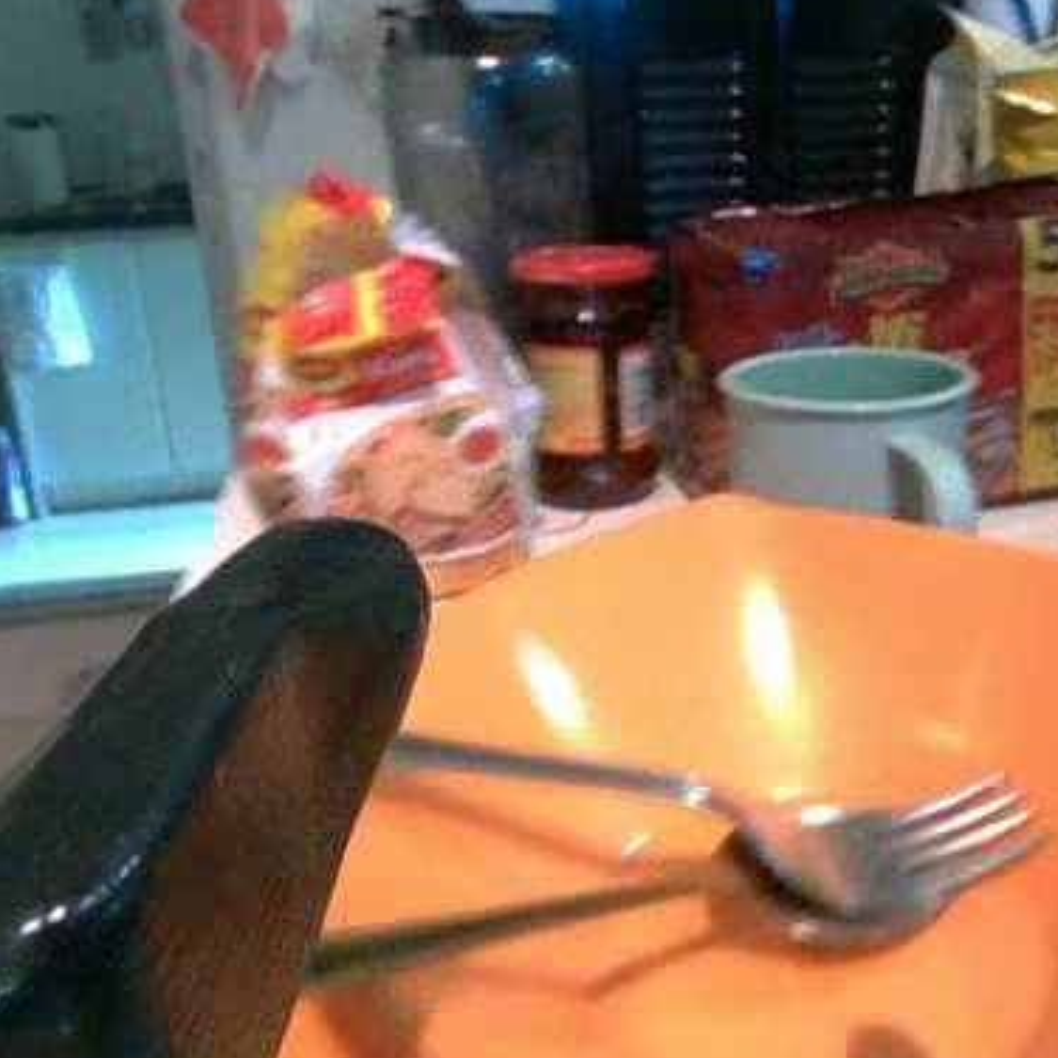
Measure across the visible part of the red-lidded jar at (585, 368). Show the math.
Real size: about 10.8 cm
Edges: (582, 245), (589, 505)
Apparent size = sqrt((589 - 582)^2 + (505 - 245)^2) = 260 px
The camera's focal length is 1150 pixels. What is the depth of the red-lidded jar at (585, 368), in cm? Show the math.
Distance from the camera = focal length * real size / apparent size = 1150 * 10.8 / 260 = 47.8 cm
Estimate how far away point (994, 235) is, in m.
0.437
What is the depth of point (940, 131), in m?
0.597
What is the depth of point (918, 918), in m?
0.215
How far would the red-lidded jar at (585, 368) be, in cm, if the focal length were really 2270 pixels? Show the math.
Distance from the camera = focal length * real size / apparent size = 2270 * 10.8 / 260 = 94.3 cm
